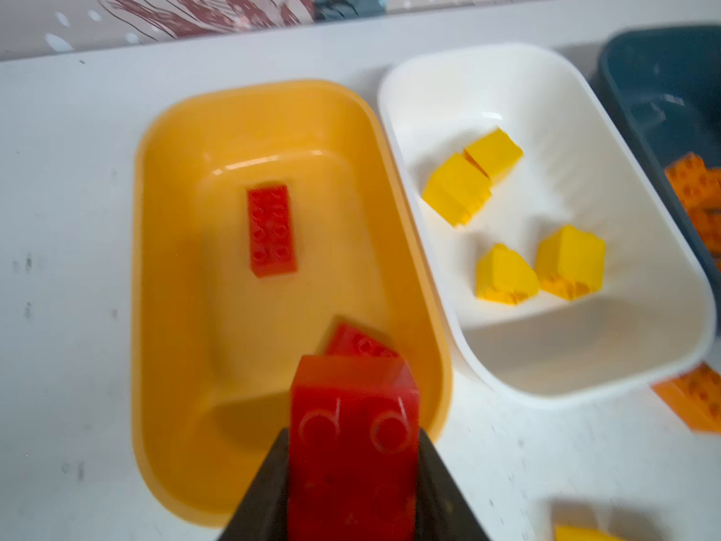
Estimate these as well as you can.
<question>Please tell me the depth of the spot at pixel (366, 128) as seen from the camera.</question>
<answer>23 centimetres</answer>
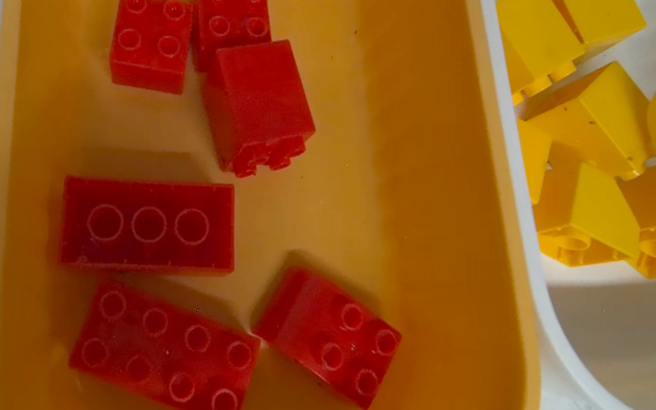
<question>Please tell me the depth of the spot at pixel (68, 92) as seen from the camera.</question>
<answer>18 centimetres</answer>
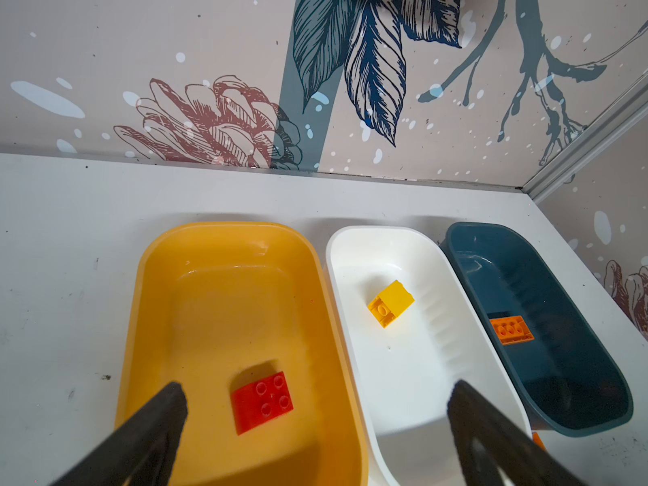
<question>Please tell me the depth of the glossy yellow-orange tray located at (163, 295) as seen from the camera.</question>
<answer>26 centimetres</answer>
